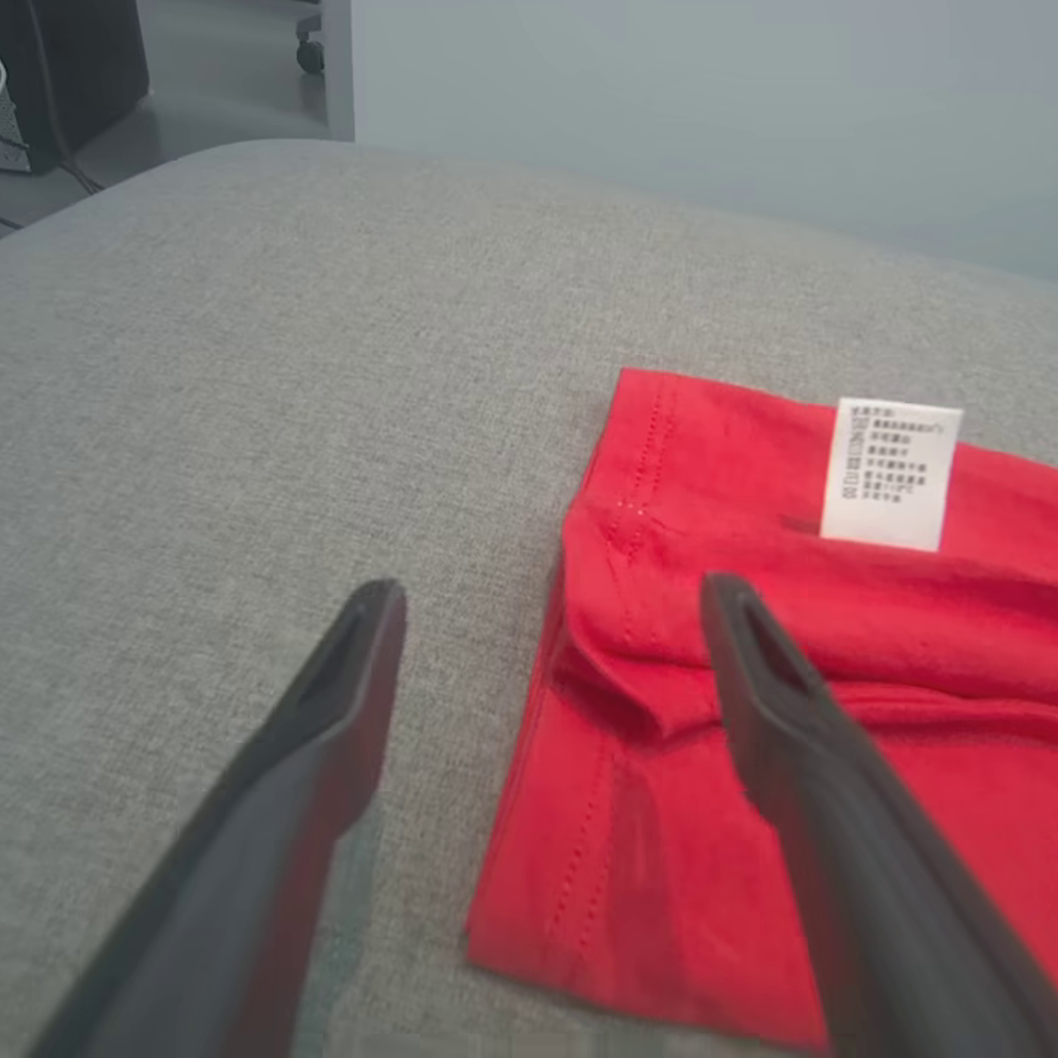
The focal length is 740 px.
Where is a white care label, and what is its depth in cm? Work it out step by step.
Location: (892, 453)
Endpoints: (881, 543), (900, 403)
Size in pixels = sqrt((900 - 881)^2 + (543 - 403)^2) = 141 px
Real size ≈ 3.3 cm
Distance = focal length * real size / size in pixels = 740 * 3.3 / 141 = 17.3 cm
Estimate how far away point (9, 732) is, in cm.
14.5
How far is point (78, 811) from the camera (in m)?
0.138
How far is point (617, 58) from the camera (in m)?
0.600
